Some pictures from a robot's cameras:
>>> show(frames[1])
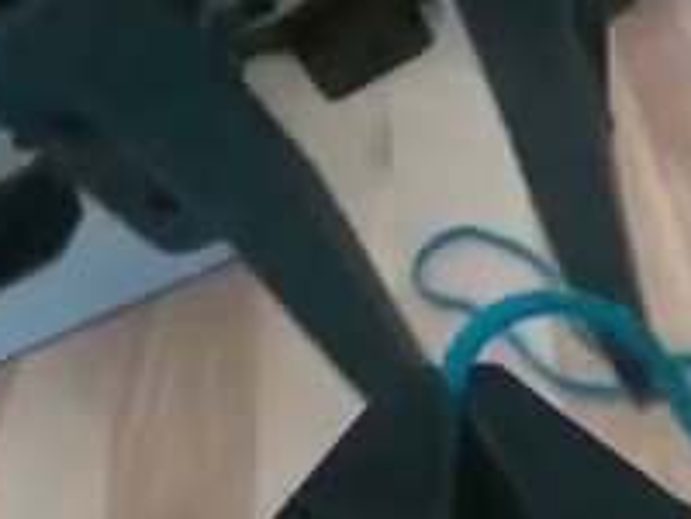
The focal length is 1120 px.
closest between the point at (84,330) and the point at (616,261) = the point at (616,261)
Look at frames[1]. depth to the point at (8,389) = 373 mm
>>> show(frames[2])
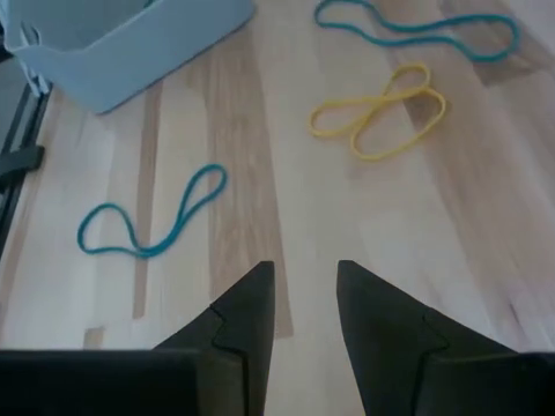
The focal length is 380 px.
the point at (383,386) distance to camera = 74 mm
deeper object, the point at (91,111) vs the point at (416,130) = the point at (91,111)
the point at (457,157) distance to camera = 201 mm
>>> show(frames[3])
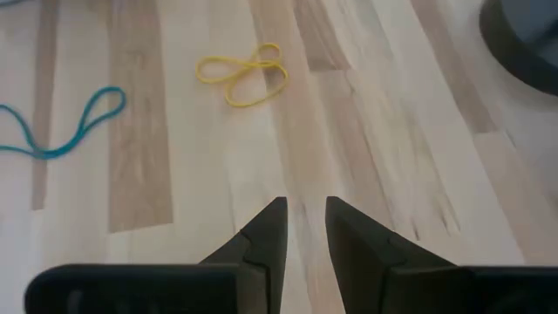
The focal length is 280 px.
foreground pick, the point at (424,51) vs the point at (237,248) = the point at (237,248)
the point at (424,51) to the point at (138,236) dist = 309 mm
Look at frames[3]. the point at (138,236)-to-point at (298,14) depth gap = 84 mm
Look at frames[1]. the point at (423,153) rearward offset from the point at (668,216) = 58 mm
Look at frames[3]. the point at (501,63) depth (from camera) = 287 mm
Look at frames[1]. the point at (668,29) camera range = 411 mm
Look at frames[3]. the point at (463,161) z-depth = 246 mm
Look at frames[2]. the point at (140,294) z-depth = 228 mm
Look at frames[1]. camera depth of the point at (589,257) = 125 mm
